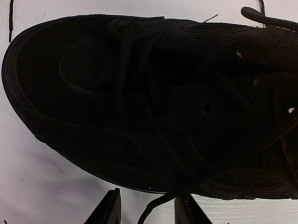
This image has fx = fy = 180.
What's the as-the-crow-flies distance from point (123, 202) to point (6, 125) (cm)? Round it. Digits only.
13

is point (130, 7) more distant from the lens than point (128, 177)
(yes/no)
yes

For this image, is the camera closer to point (214, 12) or not, when compared with point (123, 202)? (yes/no)
no

How much further from the lens than point (108, 18) is point (45, 163) (cm)? Round it. Digits only.
5

What distance separates point (6, 125) from the camera (cm)? Round it. Digits only.
13

Compute the norm of the vector from point (130, 7) to point (214, 12). [cm] Round it. Digits only.
9

